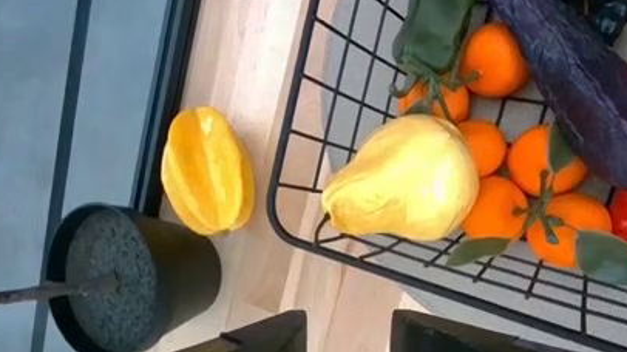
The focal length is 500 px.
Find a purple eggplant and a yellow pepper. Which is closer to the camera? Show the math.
Purple eggplant: at (613, 116), depth: about 26.2 cm
Yellow pepper: at (209, 179), depth: about 41.1 cm
Compare the depths: 26.2 < 41.1
Closer to the camera: purple eggplant
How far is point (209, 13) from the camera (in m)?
0.416
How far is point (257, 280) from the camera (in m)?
0.445
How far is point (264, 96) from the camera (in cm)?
39.9
